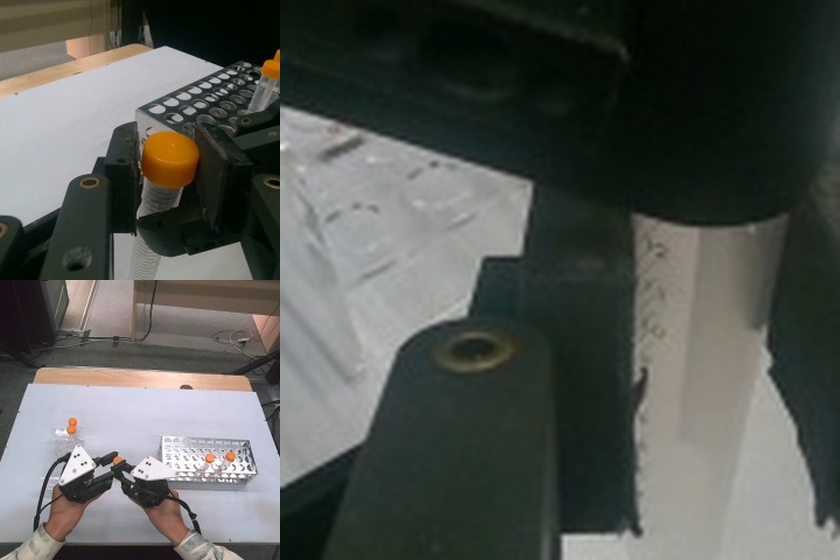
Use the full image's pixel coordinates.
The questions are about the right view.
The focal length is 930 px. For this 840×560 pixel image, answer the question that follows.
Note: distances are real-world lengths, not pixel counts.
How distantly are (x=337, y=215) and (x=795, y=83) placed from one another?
0.156m

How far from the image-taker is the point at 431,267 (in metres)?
0.242

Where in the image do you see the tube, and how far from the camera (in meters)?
(701, 390), 0.101 meters

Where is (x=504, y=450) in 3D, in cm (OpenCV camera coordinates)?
(-0.3, 1.1, 6.3)

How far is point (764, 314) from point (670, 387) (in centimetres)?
1.3

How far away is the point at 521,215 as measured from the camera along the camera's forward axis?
0.252m

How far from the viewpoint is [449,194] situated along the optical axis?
0.767 ft

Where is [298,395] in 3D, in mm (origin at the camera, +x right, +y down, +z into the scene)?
(-64, 28, 238)

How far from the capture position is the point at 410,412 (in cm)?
6.6

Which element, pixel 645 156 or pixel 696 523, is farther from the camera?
pixel 696 523

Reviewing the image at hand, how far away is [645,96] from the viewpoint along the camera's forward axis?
6.4cm

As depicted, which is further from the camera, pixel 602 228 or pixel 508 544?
pixel 602 228

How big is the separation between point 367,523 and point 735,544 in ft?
0.523

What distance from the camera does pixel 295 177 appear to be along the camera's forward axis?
197 mm

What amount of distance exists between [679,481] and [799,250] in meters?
0.040

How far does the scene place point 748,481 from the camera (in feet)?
0.696

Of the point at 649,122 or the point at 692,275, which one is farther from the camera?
the point at 692,275

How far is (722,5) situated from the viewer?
6.7cm
